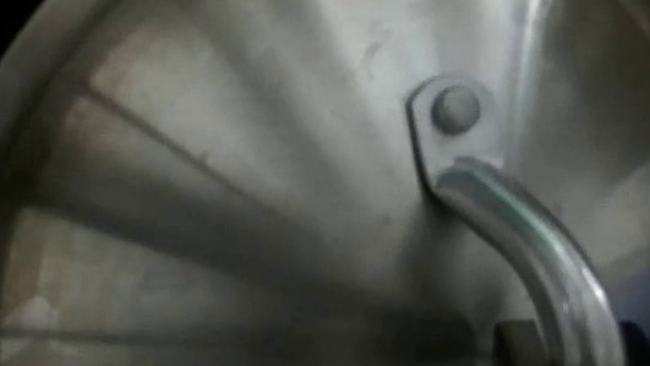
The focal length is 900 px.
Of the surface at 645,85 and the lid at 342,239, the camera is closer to the lid at 342,239.
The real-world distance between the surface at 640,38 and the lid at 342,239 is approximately 8.0 cm.
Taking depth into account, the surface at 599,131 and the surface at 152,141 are 9.1 cm apart.
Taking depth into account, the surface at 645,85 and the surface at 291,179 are 8.3 cm apart.
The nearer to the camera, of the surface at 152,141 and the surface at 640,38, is the surface at 152,141.
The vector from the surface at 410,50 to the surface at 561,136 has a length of 3.7 cm.
